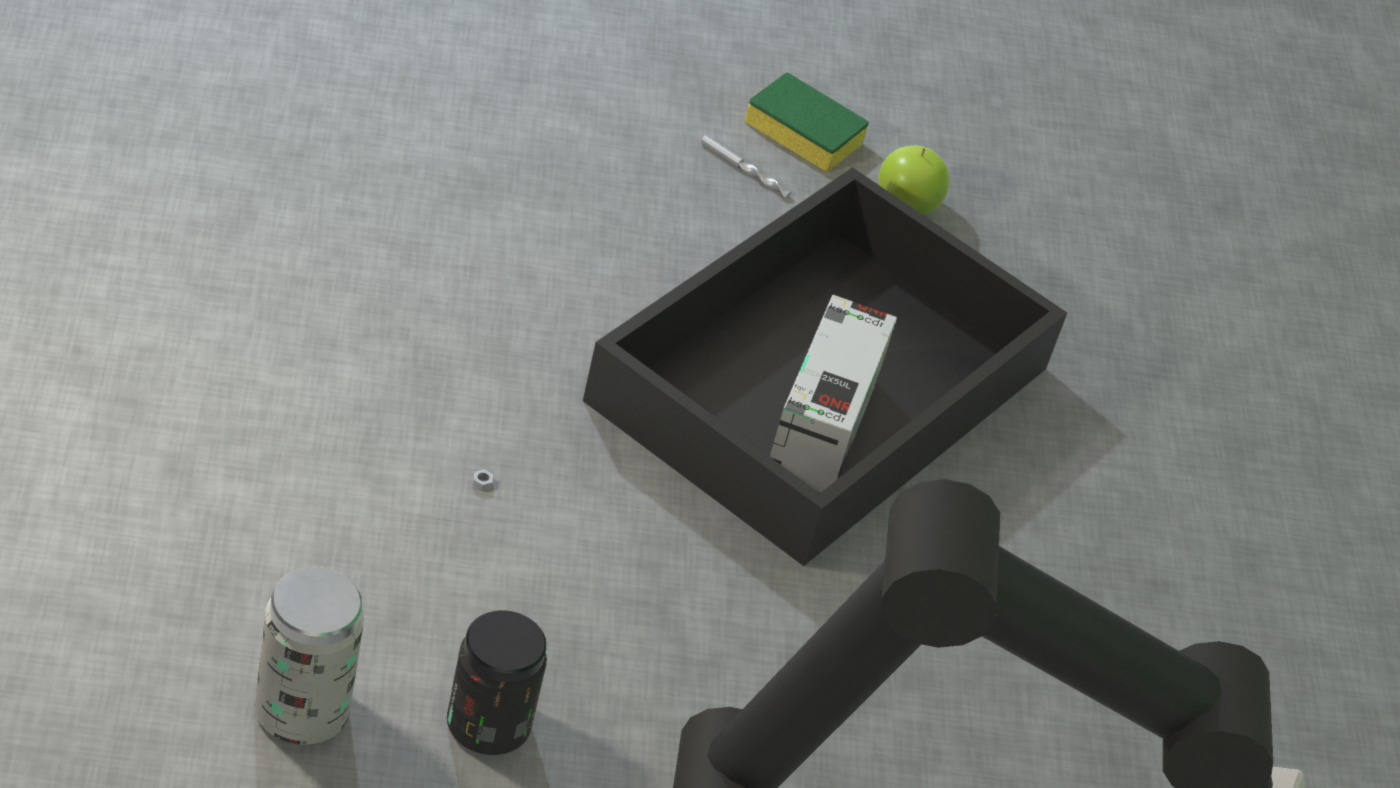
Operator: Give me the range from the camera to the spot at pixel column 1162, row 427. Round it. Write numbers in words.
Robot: Two hundred sixty-seven centimetres.
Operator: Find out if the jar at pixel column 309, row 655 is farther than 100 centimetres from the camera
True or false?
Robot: True.
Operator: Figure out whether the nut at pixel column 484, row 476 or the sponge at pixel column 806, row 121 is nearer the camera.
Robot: The nut.
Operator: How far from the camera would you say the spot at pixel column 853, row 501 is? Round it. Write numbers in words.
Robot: Two hundred forty-seven centimetres.
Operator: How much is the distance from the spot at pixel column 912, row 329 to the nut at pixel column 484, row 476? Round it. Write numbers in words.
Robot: Forty-eight centimetres.
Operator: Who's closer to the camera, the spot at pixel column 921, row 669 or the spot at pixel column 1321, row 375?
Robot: The spot at pixel column 921, row 669.
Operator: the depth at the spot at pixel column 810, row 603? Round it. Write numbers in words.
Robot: Two hundred forty-three centimetres.
